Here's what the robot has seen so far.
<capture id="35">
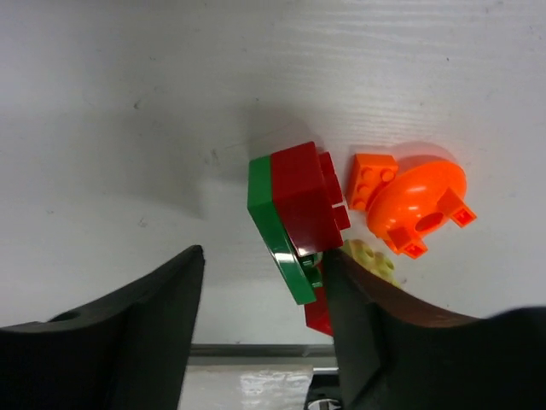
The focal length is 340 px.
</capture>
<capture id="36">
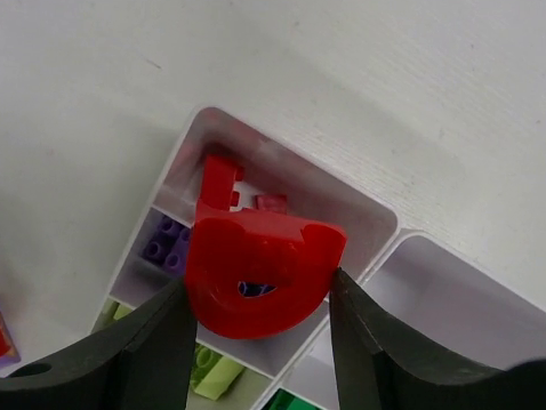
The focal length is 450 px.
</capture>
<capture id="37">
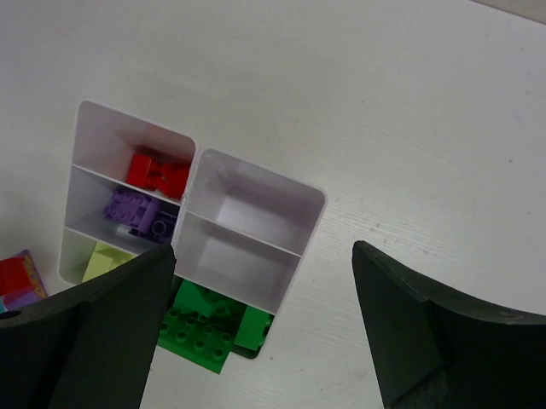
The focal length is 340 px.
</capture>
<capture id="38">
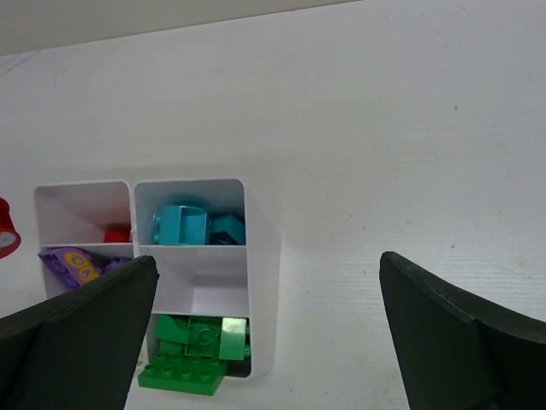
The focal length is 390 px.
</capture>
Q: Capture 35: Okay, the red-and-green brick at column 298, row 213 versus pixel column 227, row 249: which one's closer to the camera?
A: The nearer one is the red-and-green brick at column 298, row 213.
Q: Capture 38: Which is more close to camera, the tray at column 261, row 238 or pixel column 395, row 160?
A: The tray at column 261, row 238, by the look of it.
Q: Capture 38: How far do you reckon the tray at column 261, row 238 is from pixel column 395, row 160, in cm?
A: roughly 17.6 cm
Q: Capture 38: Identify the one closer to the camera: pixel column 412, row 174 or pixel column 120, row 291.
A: Pixel column 120, row 291, by the look of it.
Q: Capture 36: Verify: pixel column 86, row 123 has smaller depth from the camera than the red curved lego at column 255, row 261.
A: no
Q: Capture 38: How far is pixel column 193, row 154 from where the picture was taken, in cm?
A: Its depth is about 47.1 cm.
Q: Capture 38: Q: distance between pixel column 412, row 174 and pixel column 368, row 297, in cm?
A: Best guess: 13.5 cm.
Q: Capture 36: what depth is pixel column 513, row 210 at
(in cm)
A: Its depth is about 33.4 cm.
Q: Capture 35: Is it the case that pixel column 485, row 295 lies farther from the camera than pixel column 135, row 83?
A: yes
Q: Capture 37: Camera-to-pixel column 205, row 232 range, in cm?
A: Its depth is about 33.6 cm.
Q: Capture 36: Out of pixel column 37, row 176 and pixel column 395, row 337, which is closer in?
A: The closer one is pixel column 395, row 337.
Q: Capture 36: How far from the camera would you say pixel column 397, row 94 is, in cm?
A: That's 31.9 cm.
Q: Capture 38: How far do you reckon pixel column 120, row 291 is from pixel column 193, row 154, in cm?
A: ~36.8 cm
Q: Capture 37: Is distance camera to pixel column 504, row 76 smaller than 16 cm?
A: no
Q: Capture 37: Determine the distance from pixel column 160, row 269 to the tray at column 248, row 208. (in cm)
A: I get 23.5 cm.
